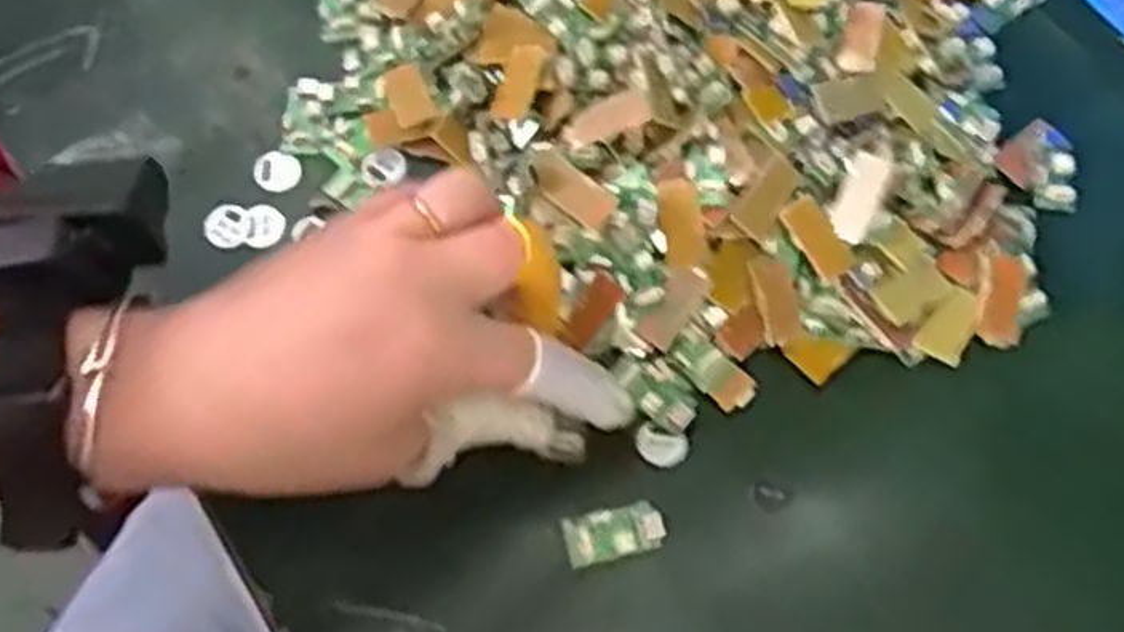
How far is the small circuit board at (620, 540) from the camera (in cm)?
36.1
